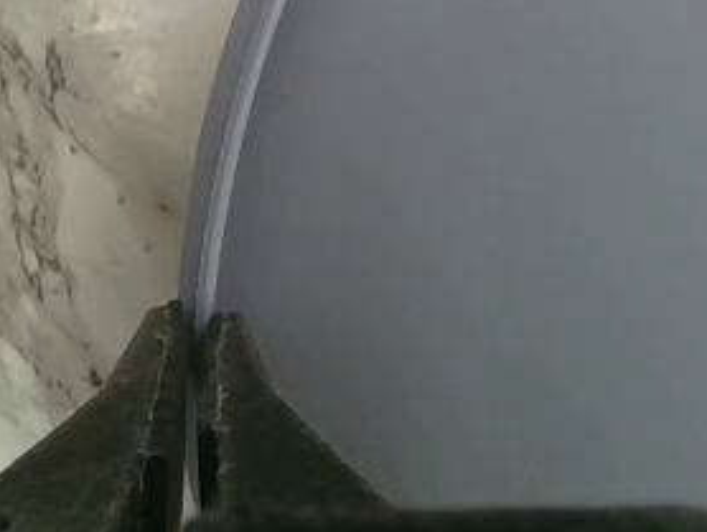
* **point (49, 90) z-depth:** 27 cm.
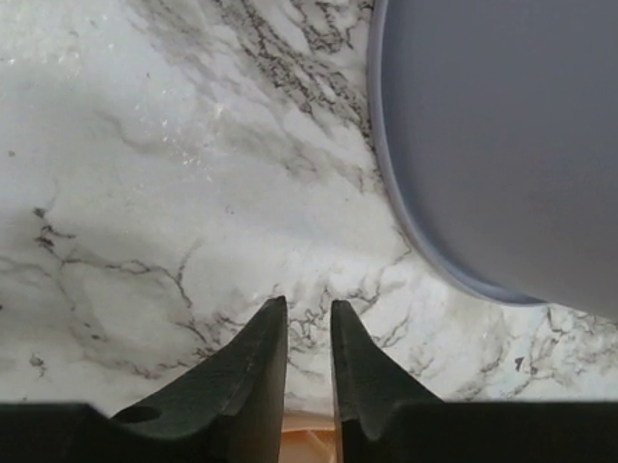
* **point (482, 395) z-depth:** 31 cm.
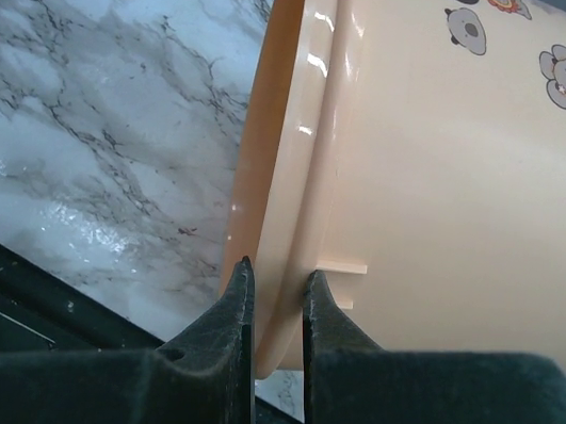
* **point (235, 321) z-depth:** 10 cm.
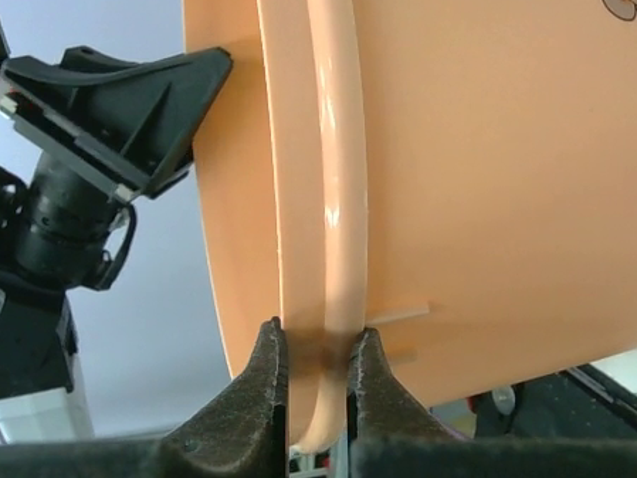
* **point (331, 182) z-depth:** 12 cm.
